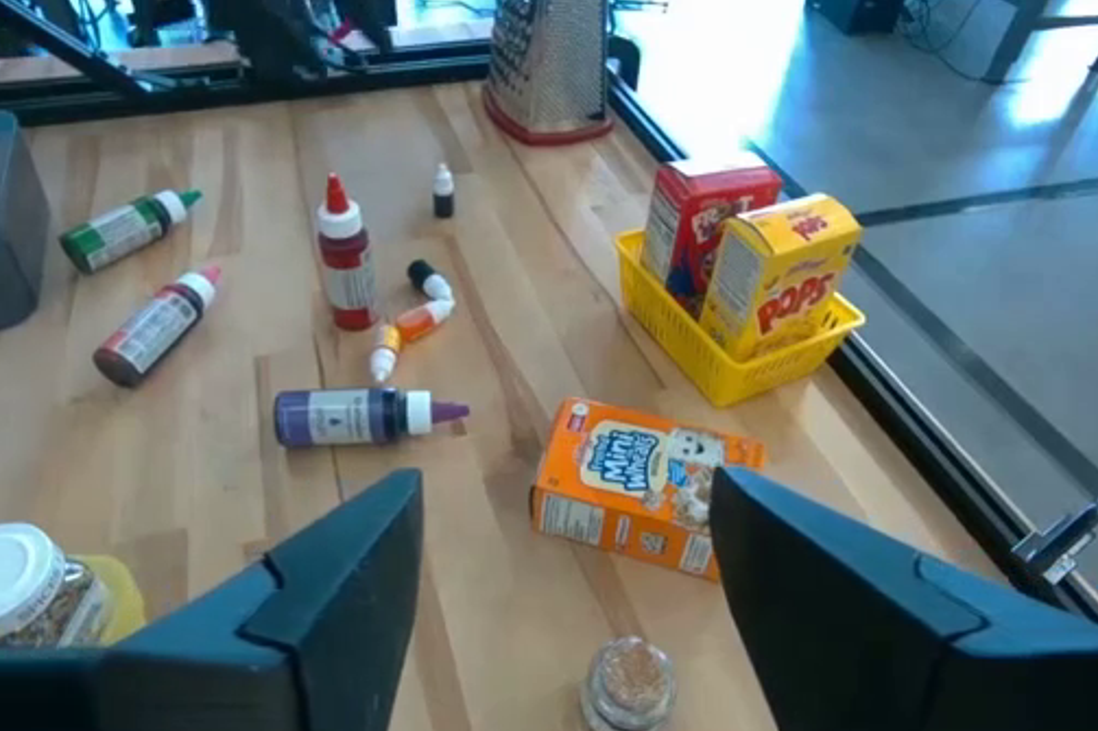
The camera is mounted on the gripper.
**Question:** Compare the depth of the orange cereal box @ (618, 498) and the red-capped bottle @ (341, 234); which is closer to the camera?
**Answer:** The orange cereal box

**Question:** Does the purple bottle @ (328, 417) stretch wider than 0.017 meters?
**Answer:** Yep

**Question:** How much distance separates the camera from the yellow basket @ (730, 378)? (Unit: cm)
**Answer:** Around 46.0 centimeters

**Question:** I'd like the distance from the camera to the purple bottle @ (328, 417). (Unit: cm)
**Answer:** Around 43.5 centimeters

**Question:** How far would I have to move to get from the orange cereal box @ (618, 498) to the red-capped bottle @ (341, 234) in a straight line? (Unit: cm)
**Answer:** Around 25.2 centimeters

